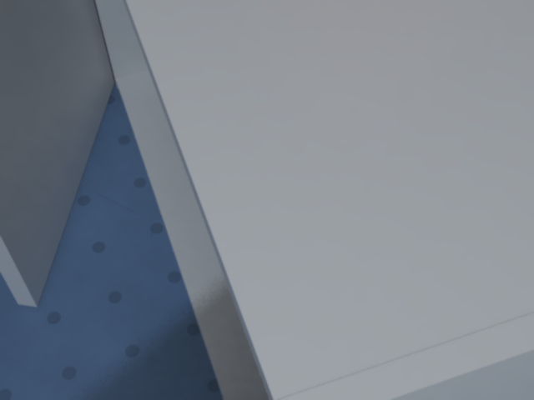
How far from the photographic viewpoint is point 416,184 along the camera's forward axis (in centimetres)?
35.4

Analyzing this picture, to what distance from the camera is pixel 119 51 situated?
2.418 feet

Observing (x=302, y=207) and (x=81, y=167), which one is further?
(x=81, y=167)

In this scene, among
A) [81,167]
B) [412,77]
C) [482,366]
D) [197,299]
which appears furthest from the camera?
[81,167]

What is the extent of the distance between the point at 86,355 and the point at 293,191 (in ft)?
1.095

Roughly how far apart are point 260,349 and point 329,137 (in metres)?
0.094

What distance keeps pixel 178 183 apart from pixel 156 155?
1.29 inches

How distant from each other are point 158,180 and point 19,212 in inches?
5.06

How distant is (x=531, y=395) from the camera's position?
35.7 centimetres

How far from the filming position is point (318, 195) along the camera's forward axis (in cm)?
35.2

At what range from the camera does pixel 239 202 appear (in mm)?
352

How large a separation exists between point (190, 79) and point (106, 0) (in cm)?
33.2

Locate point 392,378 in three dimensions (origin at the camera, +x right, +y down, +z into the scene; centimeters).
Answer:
(4.2, 5.9, 31.0)

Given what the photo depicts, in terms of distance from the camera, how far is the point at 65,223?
0.695m

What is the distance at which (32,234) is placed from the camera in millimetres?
632

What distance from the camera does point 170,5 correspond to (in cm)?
41.0

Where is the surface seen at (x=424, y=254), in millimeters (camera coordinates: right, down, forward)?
(57, 20, 337)

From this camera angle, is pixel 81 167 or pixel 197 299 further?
pixel 81 167

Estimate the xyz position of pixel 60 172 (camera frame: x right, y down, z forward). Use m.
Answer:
(-0.148, -0.020, 0.670)

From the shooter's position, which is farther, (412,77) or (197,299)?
(197,299)

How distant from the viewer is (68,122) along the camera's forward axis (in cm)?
67.4

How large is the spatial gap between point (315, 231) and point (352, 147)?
0.135ft

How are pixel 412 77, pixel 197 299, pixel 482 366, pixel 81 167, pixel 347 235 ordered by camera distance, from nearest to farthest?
pixel 482 366, pixel 347 235, pixel 412 77, pixel 197 299, pixel 81 167
